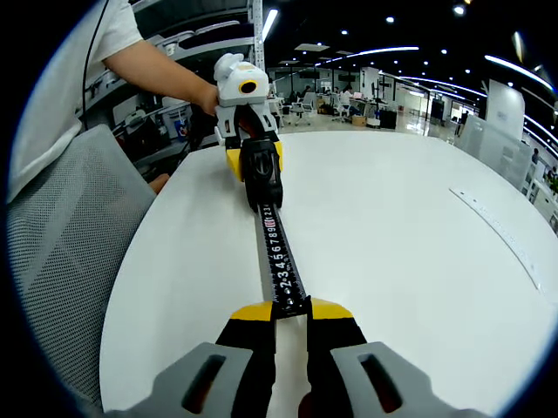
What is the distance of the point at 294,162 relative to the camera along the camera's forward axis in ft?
1.212

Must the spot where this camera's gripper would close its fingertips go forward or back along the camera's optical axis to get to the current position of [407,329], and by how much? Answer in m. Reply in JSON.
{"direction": "back", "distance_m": 0.020}

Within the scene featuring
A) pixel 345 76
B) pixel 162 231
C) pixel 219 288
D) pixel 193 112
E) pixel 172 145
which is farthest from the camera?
pixel 345 76

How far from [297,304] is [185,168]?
43.4 centimetres

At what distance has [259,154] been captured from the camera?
21.0cm

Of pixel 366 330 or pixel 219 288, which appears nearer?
pixel 366 330

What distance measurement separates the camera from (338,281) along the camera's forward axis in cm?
15.3

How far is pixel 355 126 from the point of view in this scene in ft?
12.704

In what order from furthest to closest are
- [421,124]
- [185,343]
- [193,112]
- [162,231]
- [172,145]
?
[421,124], [172,145], [193,112], [162,231], [185,343]

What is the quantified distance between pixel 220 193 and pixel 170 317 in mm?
207

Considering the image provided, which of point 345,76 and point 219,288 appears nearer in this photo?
point 219,288

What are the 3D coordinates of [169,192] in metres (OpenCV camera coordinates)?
(-0.233, -0.046, 0.313)

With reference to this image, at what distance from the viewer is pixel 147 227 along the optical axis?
22.6cm

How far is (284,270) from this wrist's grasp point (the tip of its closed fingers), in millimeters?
25

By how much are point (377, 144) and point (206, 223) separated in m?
0.510

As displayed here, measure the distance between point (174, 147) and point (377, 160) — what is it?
3.440 ft

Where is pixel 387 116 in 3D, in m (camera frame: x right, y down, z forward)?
(2.541, -2.512, 3.717)

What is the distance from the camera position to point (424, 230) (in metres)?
0.192

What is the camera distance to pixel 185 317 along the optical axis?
0.126 meters

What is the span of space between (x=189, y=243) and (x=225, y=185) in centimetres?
13.7

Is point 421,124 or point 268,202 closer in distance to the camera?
point 268,202

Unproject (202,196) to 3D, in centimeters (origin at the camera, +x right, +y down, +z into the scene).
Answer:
(-14.0, -3.1, 28.5)

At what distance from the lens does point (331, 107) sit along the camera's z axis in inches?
176.22

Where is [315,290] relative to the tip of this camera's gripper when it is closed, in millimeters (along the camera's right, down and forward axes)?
(20, 3, 23)

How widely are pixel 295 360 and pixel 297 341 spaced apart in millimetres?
16

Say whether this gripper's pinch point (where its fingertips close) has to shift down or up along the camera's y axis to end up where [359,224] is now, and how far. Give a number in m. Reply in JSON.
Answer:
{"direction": "up", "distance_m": 0.051}

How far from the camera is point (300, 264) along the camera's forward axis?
17.1cm
